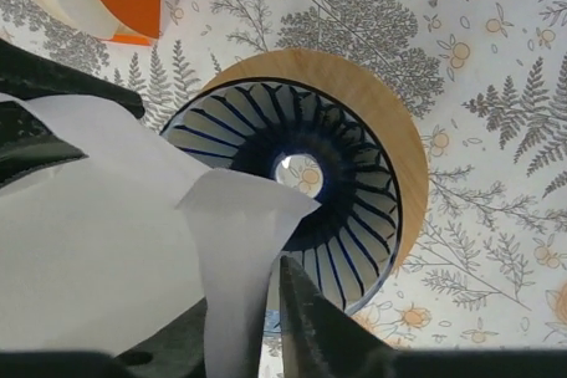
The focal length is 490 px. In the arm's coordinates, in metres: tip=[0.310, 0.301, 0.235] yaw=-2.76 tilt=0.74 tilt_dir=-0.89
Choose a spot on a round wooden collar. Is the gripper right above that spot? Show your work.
Round wooden collar: pixel (336, 76)
Where the gripper would land: (304, 224)
Offset right in the picture ≈ 0.012 m
Offset up in the picture ≈ 0.063 m
Picture right, in the arm's axes = (cos(yaw), sin(yaw)) = (cos(-2.76), sin(-2.76)) = (-0.928, -0.372)
Picture up, in the arm's axes = (-sin(yaw), cos(yaw)) = (0.372, -0.928)
Move = offset right × picture right + offset up × picture up = 0.012 × (-0.928, -0.372) + 0.063 × (0.372, -0.928) = (0.012, -0.063) m
New position = tip + move = (0.310, 0.301) + (0.012, -0.063) = (0.322, 0.238) m
Distance to move = √(0.012² + (-0.063)²) = 0.064 m
Lined up (within 0.02 m)? 0.064 ≥ 0.02, so no
